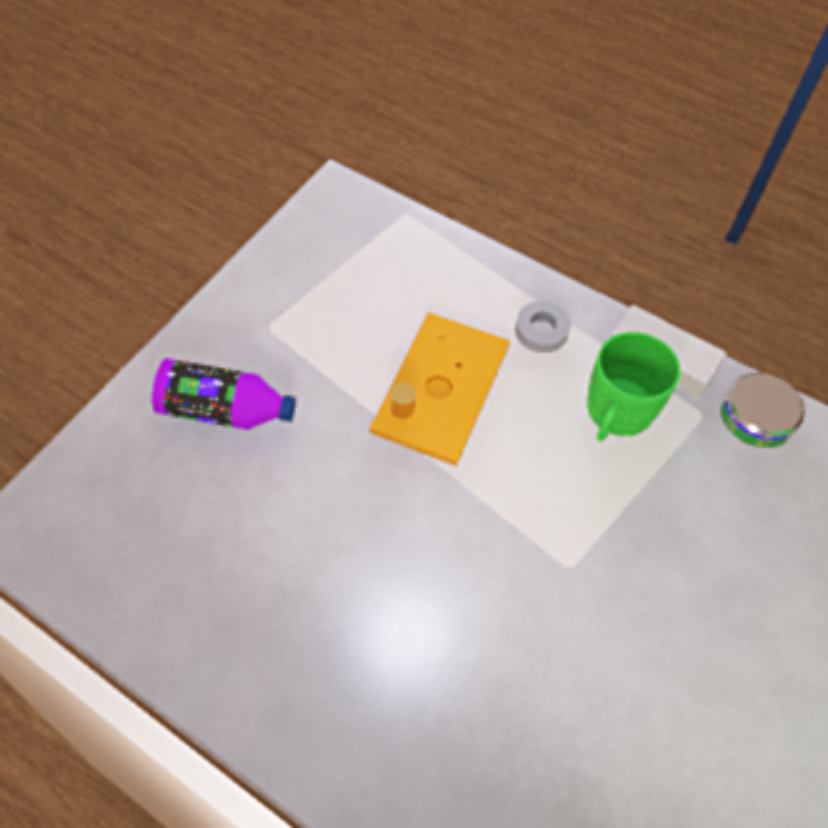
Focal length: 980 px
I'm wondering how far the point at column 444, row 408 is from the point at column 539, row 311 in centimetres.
18.5

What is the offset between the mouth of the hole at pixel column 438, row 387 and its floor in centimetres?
0.8

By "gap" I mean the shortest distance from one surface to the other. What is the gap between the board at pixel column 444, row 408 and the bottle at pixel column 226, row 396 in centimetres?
8.8

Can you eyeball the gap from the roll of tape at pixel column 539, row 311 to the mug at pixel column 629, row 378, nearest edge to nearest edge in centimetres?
6.2

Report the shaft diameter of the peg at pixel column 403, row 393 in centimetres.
2.9

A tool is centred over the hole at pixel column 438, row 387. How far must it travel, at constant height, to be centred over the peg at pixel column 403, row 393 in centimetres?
5.3

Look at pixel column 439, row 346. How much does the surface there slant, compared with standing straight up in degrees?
90

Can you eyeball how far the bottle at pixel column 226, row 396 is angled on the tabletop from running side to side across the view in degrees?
10

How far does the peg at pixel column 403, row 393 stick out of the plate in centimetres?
3.3

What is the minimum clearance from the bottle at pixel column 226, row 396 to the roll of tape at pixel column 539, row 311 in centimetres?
28.8

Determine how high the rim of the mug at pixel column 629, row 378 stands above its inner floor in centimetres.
8.5

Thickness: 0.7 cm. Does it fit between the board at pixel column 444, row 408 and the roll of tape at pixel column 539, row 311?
yes

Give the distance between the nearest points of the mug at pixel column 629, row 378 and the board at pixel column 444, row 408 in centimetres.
10.5

